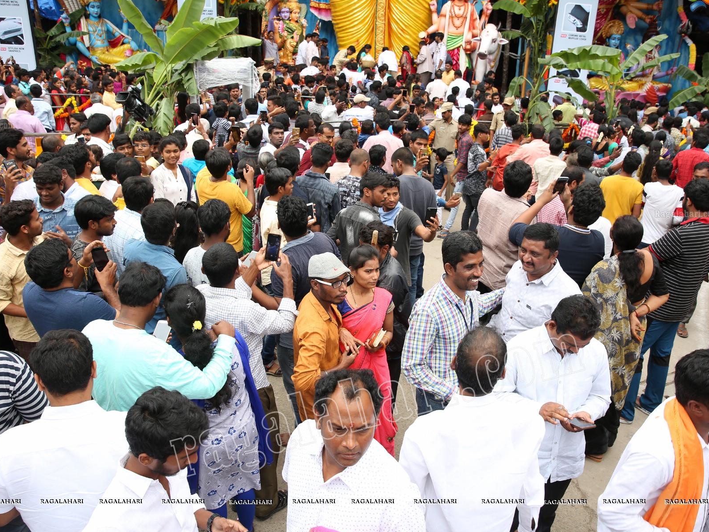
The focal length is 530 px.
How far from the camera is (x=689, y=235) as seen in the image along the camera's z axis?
3.61 meters

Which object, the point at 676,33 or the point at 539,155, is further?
the point at 676,33

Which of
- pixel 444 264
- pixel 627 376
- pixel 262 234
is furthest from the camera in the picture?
pixel 262 234

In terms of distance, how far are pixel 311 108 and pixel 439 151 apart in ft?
7.72

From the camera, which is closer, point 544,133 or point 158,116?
point 544,133

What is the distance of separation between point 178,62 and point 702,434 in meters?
8.61

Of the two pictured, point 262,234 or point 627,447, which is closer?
point 627,447

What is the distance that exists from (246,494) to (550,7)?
13.4m

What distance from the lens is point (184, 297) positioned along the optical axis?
2288mm

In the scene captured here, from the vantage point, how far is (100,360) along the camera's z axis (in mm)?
2271

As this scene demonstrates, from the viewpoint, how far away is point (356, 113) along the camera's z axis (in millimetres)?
7741

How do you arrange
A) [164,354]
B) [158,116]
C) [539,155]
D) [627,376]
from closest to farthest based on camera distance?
[164,354], [627,376], [539,155], [158,116]

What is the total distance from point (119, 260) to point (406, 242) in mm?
2128

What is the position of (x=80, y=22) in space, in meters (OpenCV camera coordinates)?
(-8.83, -7.85, 17.30)

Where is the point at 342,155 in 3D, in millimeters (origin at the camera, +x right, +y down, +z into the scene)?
(-112, -1084, 5168)

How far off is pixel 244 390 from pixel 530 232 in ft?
5.61

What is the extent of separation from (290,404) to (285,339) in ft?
2.82

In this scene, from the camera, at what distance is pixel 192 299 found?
2.29 meters

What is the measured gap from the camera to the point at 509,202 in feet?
12.9

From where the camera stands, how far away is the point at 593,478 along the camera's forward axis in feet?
11.1

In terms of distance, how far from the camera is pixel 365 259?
269cm

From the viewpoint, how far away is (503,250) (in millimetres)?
3943

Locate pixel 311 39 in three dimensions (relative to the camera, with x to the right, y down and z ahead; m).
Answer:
(-1.36, -7.19, 16.81)
